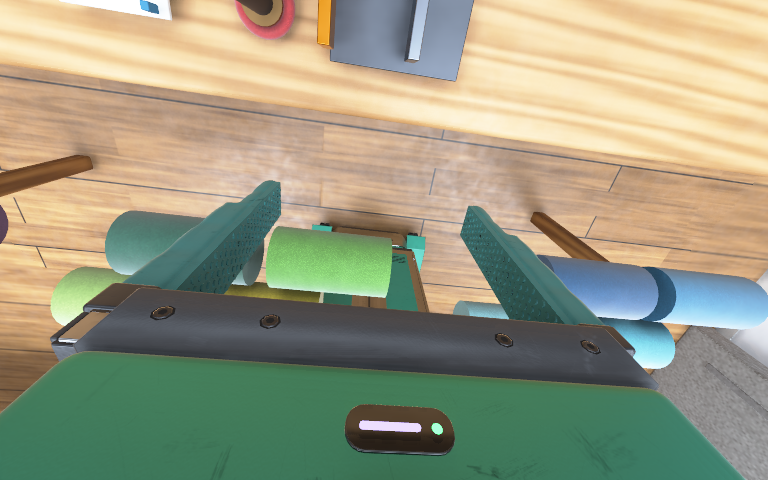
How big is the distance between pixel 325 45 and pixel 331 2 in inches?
1.98

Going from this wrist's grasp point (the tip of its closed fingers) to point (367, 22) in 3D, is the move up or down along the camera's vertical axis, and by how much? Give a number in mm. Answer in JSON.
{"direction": "up", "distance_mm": 327}

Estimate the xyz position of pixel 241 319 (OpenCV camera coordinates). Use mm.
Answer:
(-34, 19, 69)

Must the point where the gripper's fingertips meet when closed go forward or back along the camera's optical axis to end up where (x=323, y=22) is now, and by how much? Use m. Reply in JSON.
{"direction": "forward", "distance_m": 0.199}

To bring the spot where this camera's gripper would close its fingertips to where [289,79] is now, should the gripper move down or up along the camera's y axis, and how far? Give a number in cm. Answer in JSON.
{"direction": "up", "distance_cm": 27.2}

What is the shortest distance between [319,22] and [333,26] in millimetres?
38

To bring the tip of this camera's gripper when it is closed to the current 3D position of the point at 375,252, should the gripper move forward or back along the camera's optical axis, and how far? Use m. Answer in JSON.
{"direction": "forward", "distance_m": 0.333}

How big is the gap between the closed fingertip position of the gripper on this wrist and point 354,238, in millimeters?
354

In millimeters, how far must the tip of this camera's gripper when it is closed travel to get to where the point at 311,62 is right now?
454

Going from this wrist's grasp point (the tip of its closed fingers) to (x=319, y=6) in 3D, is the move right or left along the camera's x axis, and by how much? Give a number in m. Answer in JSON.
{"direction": "left", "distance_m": 0.081}

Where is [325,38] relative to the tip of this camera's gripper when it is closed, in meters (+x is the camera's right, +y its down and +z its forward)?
(-0.076, -0.263, 0.208)

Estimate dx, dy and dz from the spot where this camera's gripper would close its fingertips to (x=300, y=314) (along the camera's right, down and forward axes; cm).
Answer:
(-1.5, 4.0, -13.3)

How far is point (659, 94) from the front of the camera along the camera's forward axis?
0.57 metres

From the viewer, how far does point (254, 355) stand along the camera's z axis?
0.06 meters

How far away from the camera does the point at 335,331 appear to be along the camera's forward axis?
70 millimetres

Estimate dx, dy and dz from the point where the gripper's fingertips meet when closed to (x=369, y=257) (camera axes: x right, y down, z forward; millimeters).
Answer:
(-20, 53, 327)

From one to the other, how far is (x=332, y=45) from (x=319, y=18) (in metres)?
0.04

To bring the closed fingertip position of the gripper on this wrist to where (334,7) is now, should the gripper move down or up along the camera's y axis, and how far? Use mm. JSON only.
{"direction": "up", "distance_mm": 316}

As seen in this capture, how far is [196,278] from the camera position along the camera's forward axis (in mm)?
101

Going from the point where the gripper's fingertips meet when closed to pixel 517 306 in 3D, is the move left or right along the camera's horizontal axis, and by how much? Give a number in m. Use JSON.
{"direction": "right", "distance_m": 0.067}
